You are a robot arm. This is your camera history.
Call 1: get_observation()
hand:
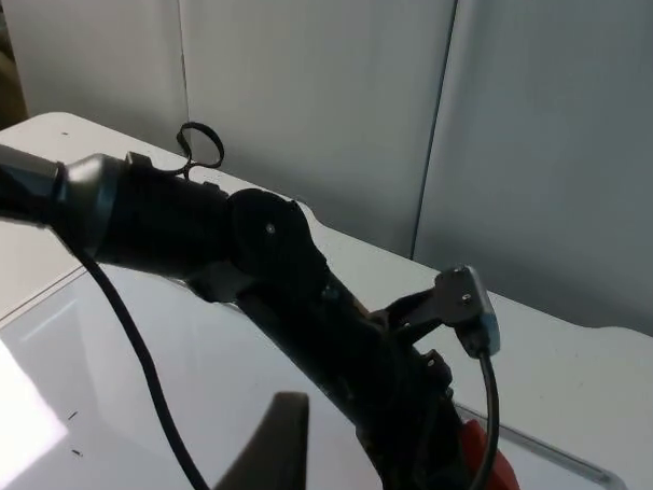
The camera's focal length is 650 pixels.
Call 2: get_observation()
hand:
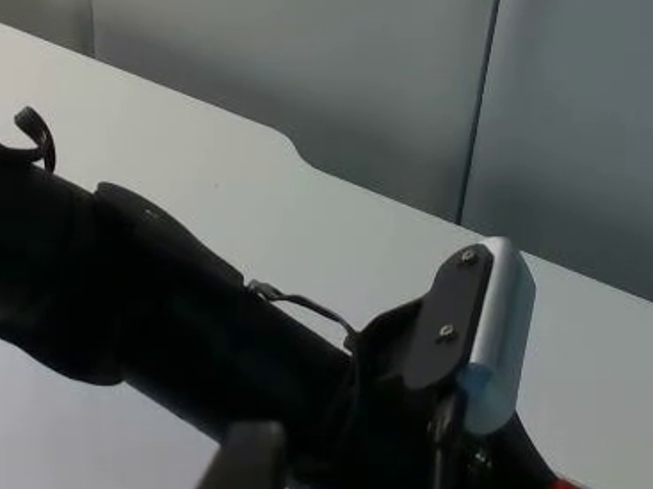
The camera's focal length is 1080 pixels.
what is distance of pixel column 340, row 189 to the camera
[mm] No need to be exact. 829
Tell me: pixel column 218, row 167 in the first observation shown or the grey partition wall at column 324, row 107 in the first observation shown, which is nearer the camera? grey partition wall at column 324, row 107 in the first observation shown
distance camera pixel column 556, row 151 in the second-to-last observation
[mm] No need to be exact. 711
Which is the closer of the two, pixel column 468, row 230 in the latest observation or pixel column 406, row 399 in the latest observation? pixel column 406, row 399 in the latest observation
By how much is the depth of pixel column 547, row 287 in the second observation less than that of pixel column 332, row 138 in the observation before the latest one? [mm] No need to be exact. 114
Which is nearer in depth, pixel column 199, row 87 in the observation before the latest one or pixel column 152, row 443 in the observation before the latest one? pixel column 152, row 443 in the observation before the latest one
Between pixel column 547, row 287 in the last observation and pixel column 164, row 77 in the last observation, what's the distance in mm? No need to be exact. 425
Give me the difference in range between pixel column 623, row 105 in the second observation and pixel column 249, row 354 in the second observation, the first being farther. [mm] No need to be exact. 364
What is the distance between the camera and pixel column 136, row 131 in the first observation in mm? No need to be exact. 1077
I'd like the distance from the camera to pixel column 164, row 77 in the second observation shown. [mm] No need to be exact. 991
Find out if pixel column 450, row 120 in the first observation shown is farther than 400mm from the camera yes
